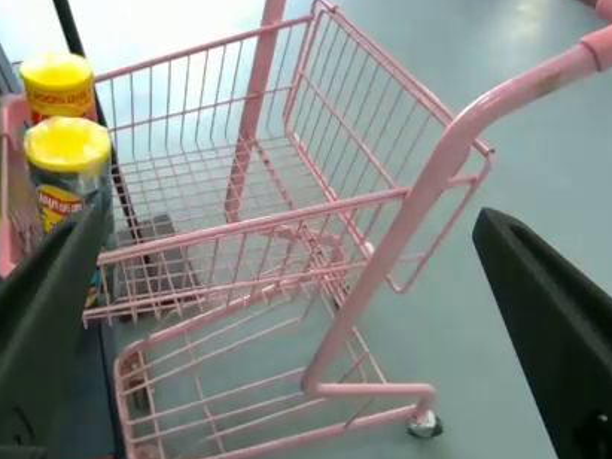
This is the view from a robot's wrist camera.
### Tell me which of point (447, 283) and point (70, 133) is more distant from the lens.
point (447, 283)

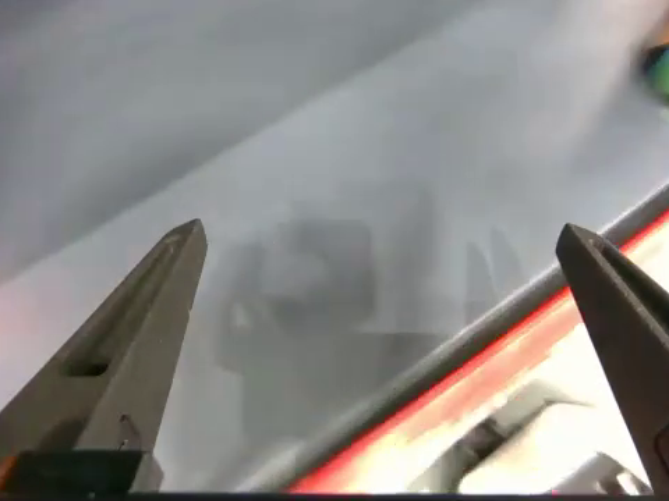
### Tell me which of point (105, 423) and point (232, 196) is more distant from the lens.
point (232, 196)

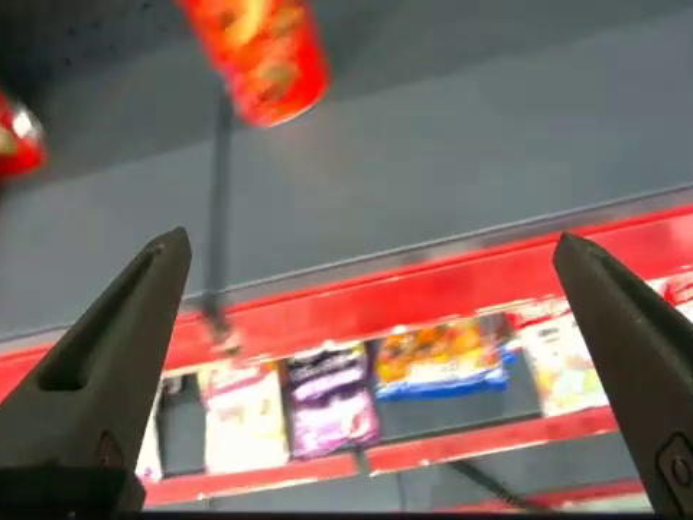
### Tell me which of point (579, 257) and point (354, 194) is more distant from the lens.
point (354, 194)

